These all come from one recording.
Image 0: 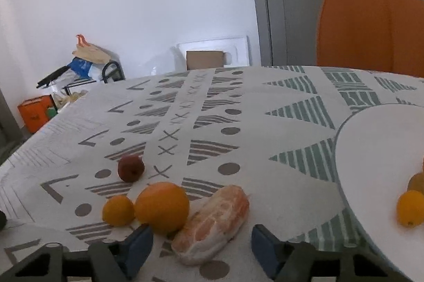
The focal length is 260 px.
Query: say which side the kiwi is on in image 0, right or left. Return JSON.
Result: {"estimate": "right"}
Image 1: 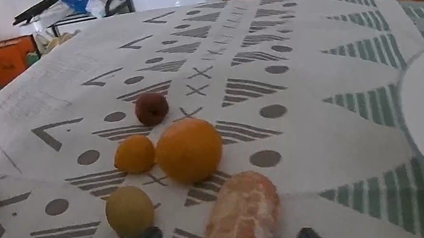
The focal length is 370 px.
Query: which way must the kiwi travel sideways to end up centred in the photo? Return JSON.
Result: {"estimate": "right"}
